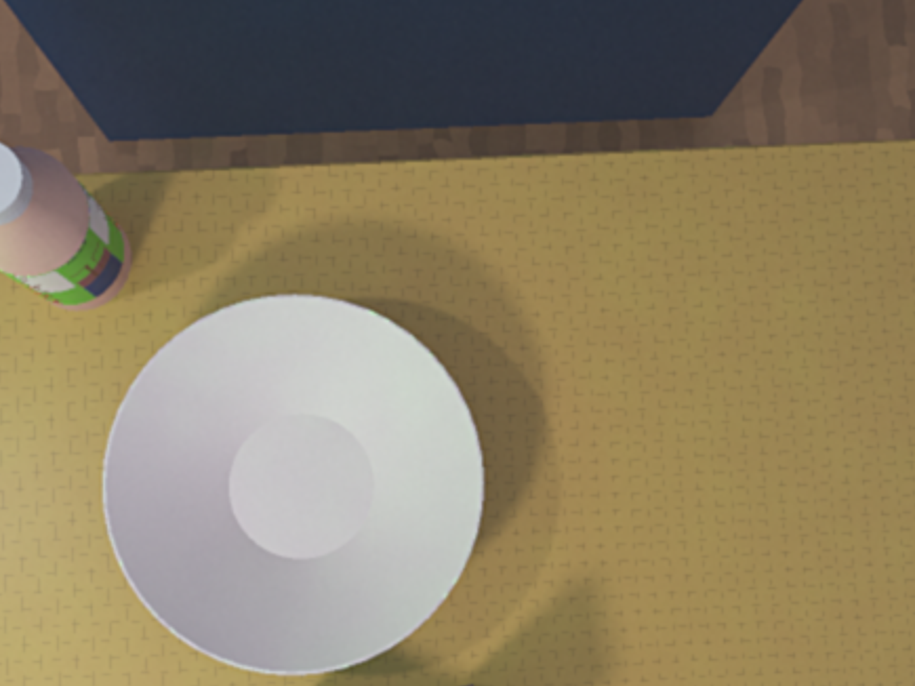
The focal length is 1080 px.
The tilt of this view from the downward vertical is 10 degrees.
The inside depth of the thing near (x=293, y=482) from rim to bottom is 4.3 cm.
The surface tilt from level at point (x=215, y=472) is 40 degrees.
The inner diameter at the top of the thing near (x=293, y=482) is 17.1 cm.
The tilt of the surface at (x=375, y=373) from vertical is 49 degrees.
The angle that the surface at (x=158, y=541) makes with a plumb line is 49 degrees.
